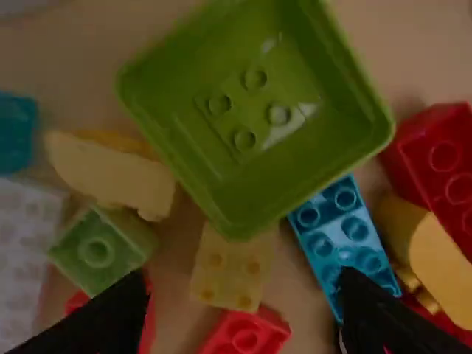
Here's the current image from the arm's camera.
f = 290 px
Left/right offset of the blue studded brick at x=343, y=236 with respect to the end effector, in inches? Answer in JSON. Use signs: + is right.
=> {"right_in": 1.7}
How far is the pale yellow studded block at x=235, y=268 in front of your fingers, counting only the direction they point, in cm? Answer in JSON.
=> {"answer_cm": 2.8}
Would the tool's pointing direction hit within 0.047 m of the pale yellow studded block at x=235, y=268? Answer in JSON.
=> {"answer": true}
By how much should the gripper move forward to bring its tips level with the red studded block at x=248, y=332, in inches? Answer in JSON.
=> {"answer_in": 1.0}
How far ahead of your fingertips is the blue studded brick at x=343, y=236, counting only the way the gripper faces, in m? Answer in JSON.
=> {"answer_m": 0.031}
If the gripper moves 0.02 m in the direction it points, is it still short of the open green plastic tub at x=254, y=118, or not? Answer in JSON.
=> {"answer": true}
